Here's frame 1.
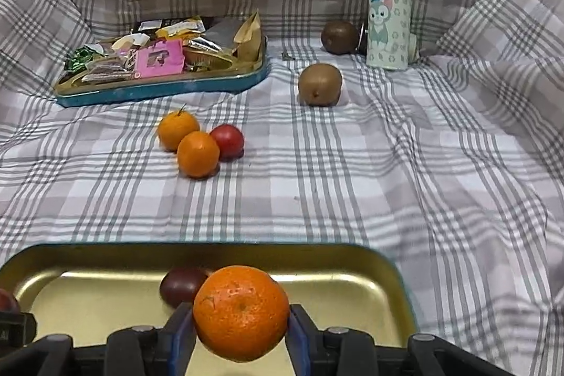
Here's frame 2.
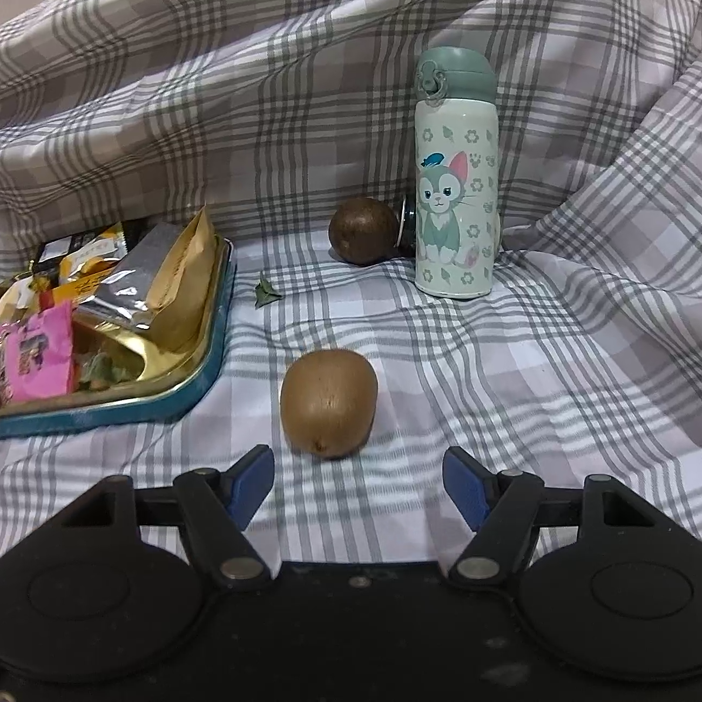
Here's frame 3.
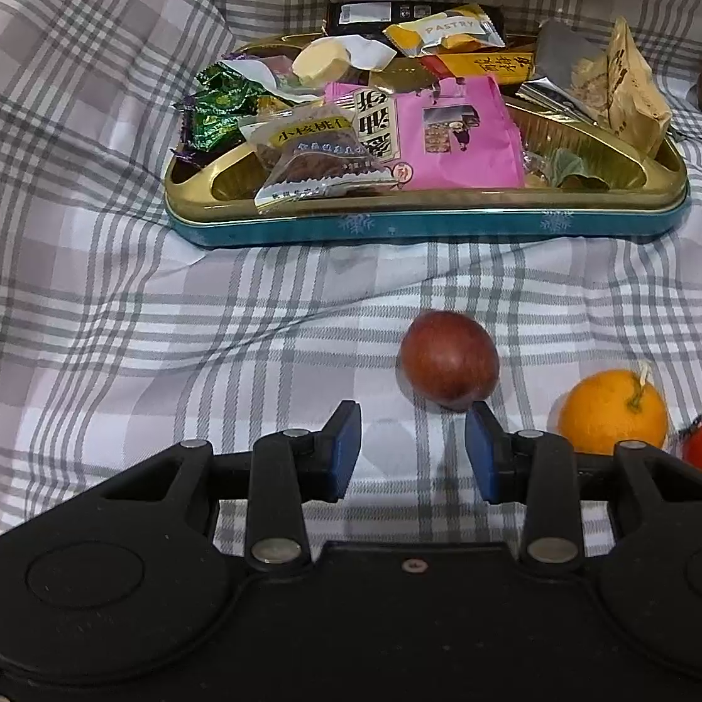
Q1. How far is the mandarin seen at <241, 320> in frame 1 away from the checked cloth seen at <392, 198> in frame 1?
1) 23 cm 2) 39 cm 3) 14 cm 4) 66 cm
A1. 1

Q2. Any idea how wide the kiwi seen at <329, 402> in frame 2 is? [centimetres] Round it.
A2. 5 cm

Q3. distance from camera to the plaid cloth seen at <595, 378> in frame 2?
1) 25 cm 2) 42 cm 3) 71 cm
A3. 1

